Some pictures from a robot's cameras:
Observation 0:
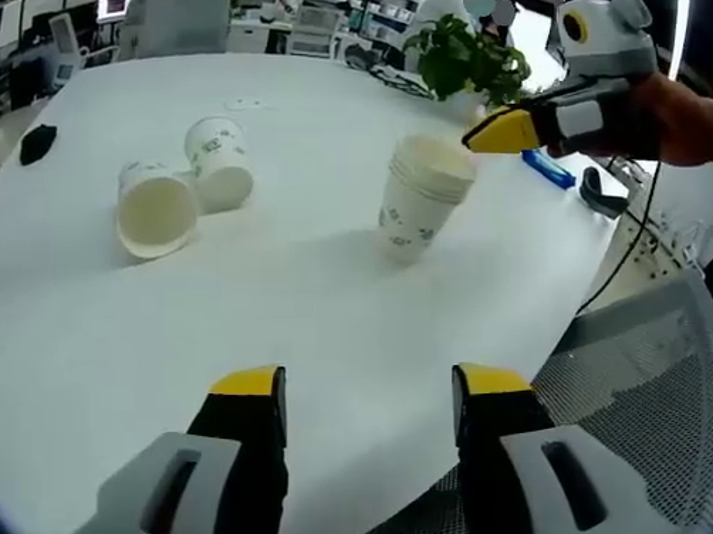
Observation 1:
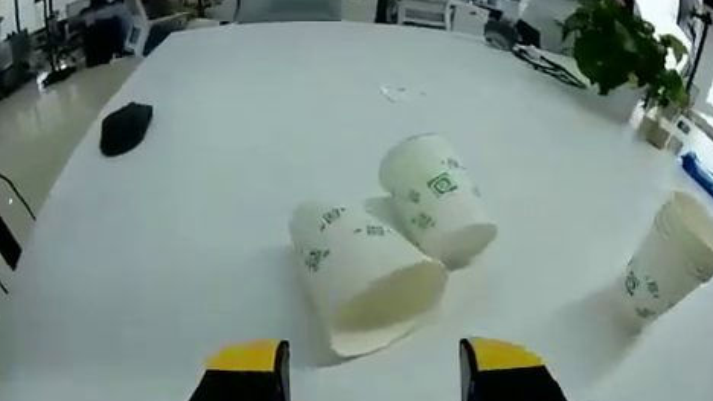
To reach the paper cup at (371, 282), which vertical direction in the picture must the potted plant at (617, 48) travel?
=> down
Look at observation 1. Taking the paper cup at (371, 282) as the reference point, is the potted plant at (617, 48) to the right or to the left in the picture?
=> right
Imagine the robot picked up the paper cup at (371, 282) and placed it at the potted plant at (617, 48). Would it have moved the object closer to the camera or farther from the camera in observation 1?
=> farther
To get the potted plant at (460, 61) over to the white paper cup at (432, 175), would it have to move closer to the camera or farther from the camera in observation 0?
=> closer
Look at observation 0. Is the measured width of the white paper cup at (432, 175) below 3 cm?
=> no
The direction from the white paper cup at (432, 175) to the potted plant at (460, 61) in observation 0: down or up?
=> up
